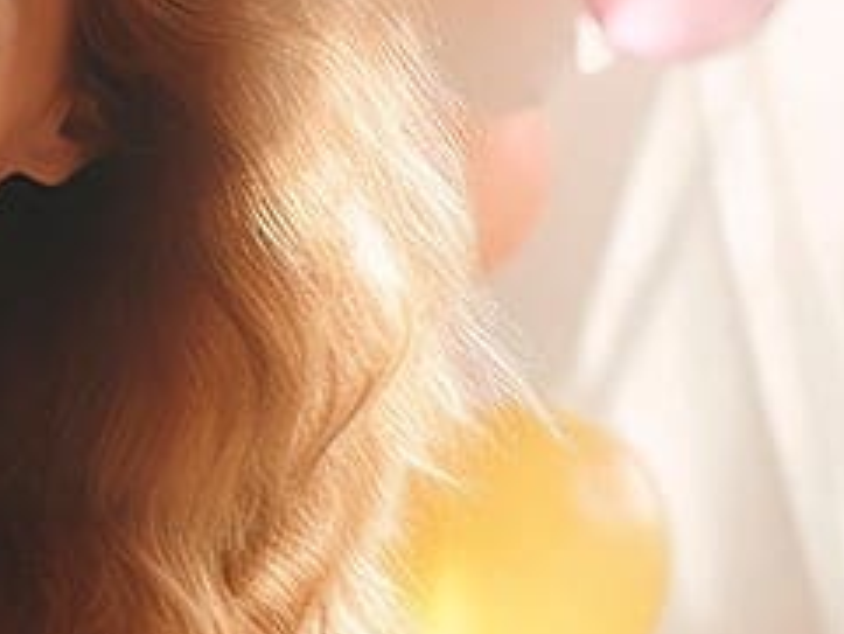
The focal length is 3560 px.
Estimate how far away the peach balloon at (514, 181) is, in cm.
276.2
